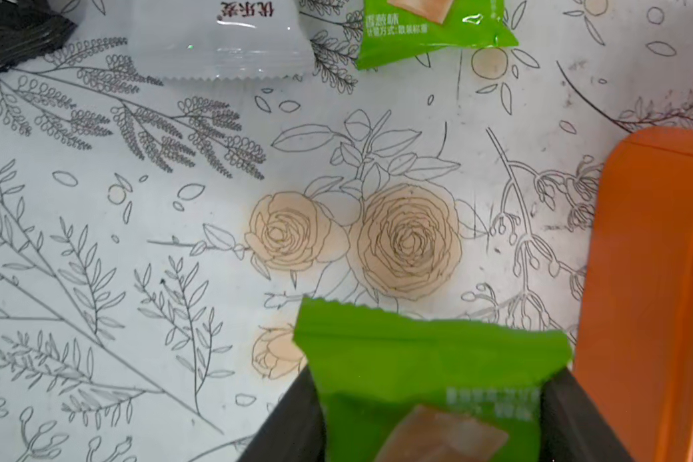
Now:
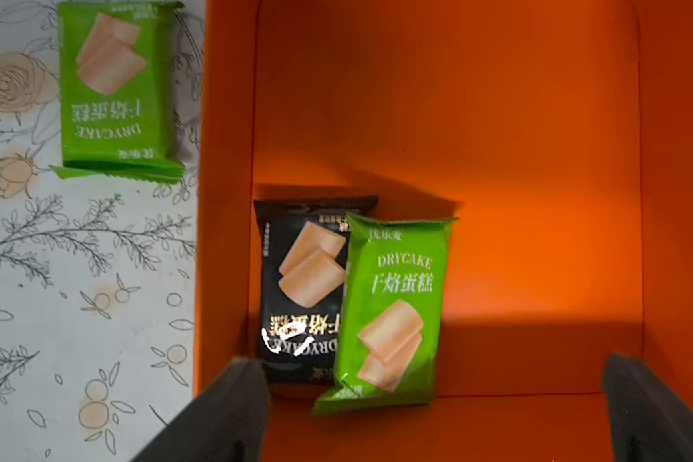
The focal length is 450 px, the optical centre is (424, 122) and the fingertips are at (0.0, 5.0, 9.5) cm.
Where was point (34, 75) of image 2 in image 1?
[317, 224]
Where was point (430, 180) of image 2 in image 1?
out of view
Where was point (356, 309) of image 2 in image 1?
out of view
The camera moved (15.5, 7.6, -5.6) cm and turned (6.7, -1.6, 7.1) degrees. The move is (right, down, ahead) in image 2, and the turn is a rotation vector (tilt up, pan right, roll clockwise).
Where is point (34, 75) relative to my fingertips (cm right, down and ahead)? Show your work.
Match in image 1: (317, 224)
Lens distortion: small
With the camera's turn undone = (317, 224) rotated by (-6.7, 1.6, -7.1) degrees = (344, 292)
Disparity in x = 344 - 34 = 310 px
Pixels from centre = 344 - 424 = -80 px
Depth = (focal length · move right - pixels from centre · move ahead) / disparity = (450 · 15.5 - (-80) · (-5.6)) / 310 = (6975 - 448) / 310 = 6527 / 310 = 21.1 cm
Right of the camera ≈ -18.4 cm
Down from the camera ≈ -2.1 cm
Offset = (right, down, depth) - fingertips = (-18.4, -2.1, 21.1) - (0.0, 5.0, 9.5) = (-18.4, -7.1, 11.6) cm
Between the fingers? no
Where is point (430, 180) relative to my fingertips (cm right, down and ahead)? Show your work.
Match in image 1: out of view, so can't triangulate
Depth ≈ 21.6 cm
Right of the camera ≈ 0.3 cm
Down from the camera ≈ 2.6 cm
Offset = (right, down, depth) - fingertips = (0.3, 2.6, 21.6) - (0.0, 5.0, 9.5) = (0.3, -2.4, 12.1) cm
Between the fingers? no
